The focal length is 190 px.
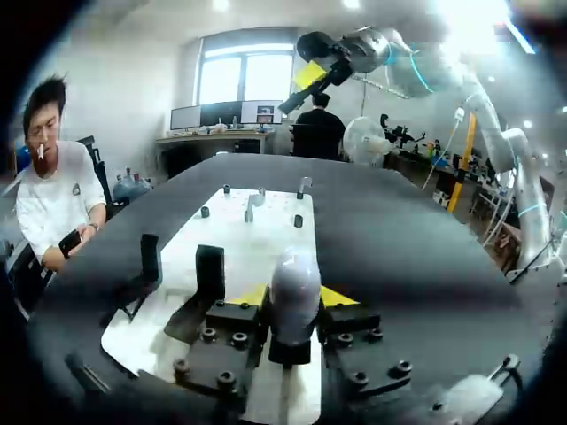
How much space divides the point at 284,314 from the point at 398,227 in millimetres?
237

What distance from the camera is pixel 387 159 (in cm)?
157.4

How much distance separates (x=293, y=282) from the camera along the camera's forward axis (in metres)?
0.075

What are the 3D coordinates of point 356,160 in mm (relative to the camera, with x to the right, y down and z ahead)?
(415, -358, 1109)

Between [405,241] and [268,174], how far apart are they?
0.315m

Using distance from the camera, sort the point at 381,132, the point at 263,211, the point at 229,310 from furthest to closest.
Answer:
the point at 381,132
the point at 263,211
the point at 229,310

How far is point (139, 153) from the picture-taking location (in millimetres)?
1801

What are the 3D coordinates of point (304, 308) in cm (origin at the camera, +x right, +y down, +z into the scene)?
(0.6, 4.2, 7.7)

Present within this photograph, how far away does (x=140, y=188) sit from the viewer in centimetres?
135.4

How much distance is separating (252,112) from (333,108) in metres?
1.180

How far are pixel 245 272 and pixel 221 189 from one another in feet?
0.675

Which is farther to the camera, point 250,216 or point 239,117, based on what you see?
point 239,117

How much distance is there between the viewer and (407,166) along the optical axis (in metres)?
1.231

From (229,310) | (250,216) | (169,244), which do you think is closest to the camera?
(229,310)

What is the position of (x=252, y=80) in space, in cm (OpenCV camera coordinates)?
(-61.3, -211.0, 227.1)

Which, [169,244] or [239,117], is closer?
[169,244]

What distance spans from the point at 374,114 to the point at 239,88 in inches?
82.94

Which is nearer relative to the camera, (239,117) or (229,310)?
(229,310)

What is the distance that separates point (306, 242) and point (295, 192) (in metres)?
0.153

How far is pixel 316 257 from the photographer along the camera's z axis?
0.183 metres

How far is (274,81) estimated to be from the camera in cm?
227.7

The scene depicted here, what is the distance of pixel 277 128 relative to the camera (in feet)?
8.121

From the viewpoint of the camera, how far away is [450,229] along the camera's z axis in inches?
10.05
